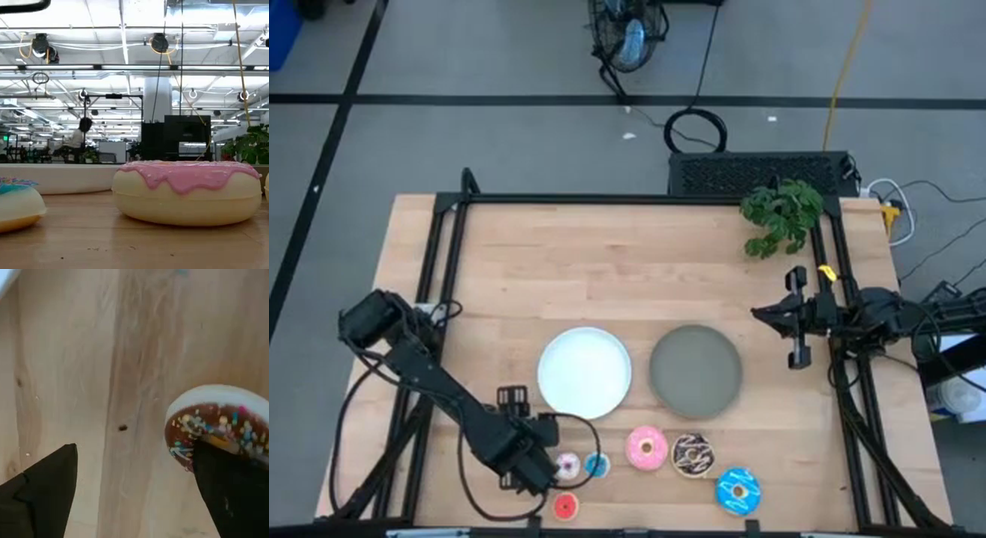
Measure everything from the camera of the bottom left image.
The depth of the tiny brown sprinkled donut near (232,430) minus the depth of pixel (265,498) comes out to 3 cm.
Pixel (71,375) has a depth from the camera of 12 cm.
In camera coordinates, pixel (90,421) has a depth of 13 cm.
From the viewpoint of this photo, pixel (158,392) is 12 cm away.
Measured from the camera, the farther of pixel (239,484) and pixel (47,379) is pixel (47,379).
